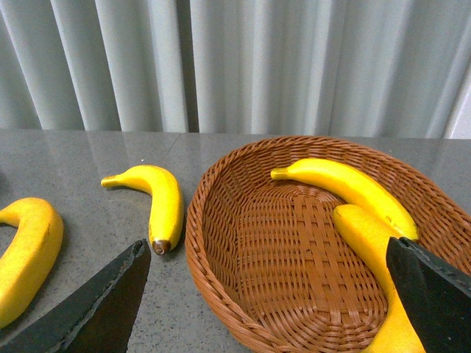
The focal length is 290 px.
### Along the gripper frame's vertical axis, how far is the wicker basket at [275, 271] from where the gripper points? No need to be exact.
down by 15 centimeters

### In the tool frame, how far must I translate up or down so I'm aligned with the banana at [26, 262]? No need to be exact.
down by 13 centimeters

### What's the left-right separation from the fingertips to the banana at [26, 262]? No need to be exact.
left by 20 centimeters

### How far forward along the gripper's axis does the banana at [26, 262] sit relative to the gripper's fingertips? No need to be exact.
11 centimeters

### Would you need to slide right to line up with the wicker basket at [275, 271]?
yes

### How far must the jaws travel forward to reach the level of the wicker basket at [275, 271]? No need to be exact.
12 centimeters

